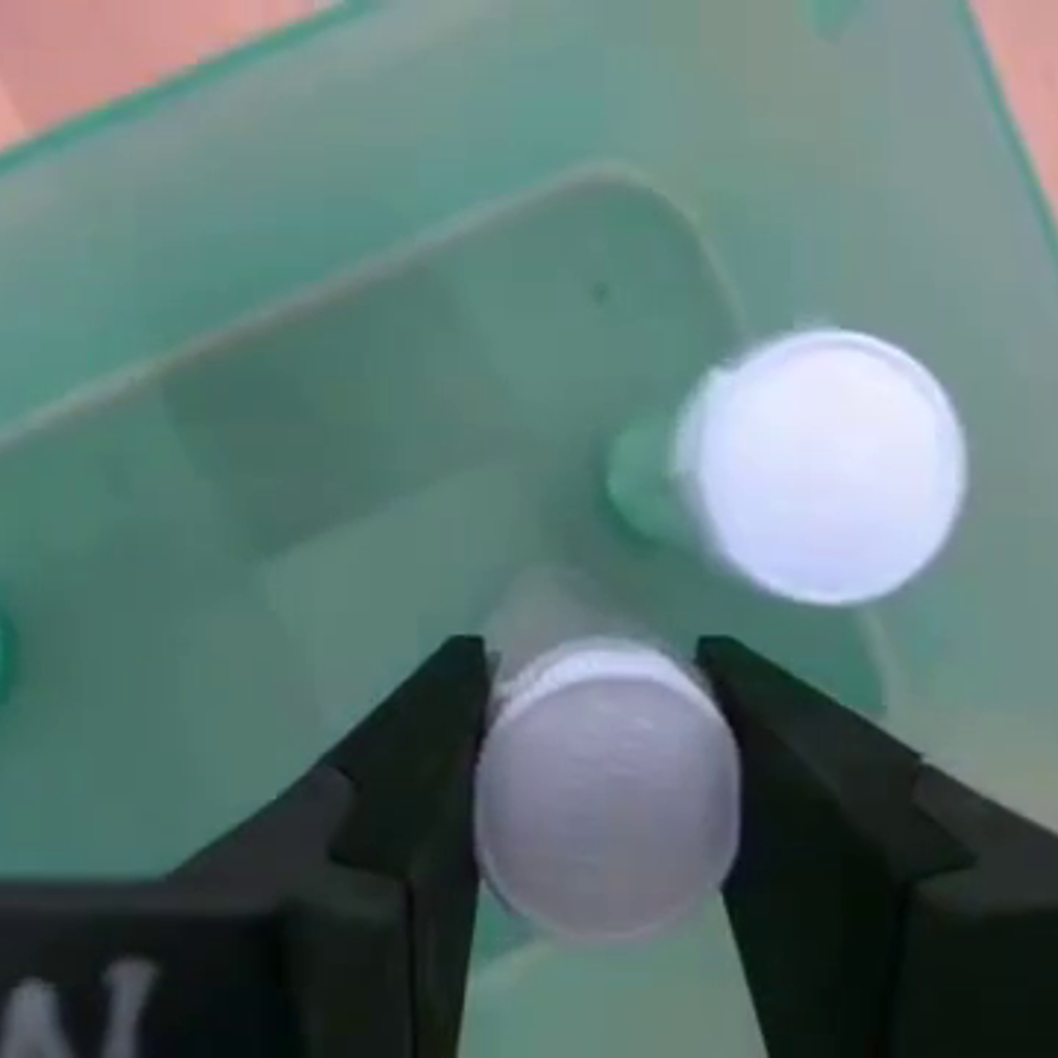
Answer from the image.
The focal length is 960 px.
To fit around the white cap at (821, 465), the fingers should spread 2.8cm.
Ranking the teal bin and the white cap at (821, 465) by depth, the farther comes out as the teal bin.
